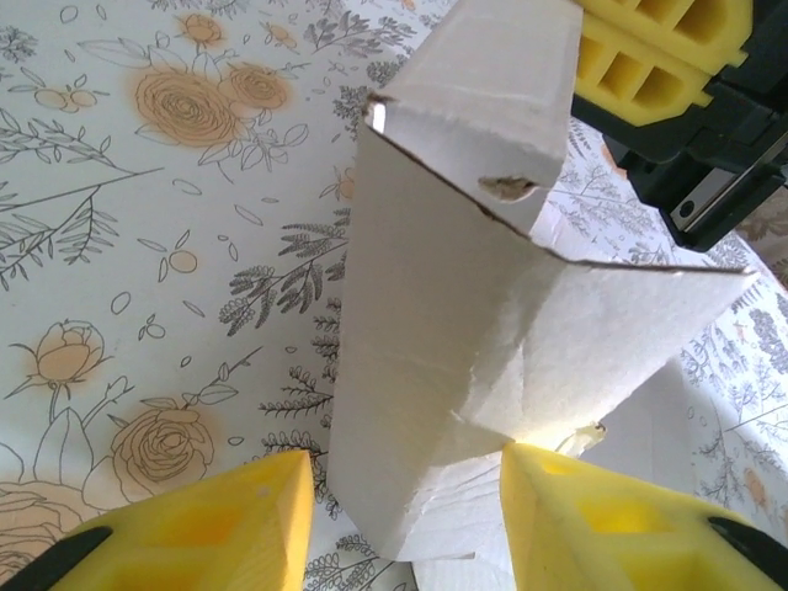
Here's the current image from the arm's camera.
Lateral offset direction of the pale beige-white cardboard paper box at [485, 341] relative to the TCP: left or right?
Answer:
Looks like right.
